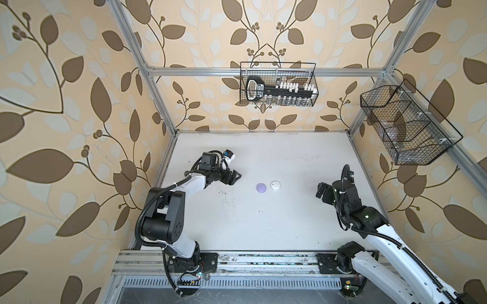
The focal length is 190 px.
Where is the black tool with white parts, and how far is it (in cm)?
(256, 88), 84.7 cm
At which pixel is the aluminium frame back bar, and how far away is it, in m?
(150, 71), 0.932 m
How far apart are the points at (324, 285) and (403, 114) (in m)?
0.770
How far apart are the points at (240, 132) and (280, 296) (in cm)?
86.9
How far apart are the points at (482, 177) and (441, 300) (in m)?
0.382
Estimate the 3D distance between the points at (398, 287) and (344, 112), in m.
0.896
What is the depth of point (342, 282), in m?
0.714
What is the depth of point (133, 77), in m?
0.868
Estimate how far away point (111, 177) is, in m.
0.735
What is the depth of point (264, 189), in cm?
95.8
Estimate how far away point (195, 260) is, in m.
0.669
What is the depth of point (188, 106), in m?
1.114
